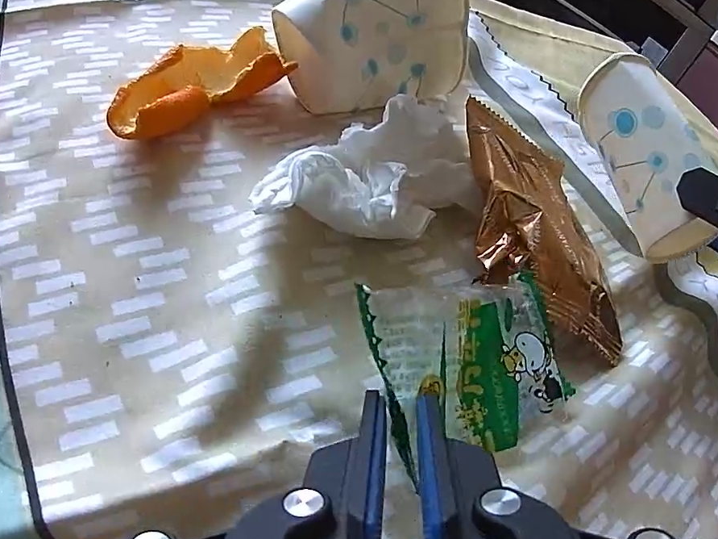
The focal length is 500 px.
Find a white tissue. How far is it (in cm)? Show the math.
Location: (380, 181)
Edge pixels: (341, 133), (388, 238)
Apparent size = sqrt((388 - 341)^2 + (238 - 133)^2) = 115 px
Real size: about 4.1 cm
Depth = focal length * real size / apparent size = 500 * 4.1 / 115 = 17.8 cm
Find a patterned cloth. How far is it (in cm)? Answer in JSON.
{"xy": [31, 337], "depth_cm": 11.0}
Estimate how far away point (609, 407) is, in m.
0.166
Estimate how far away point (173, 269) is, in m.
0.142
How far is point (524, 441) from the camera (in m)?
0.151
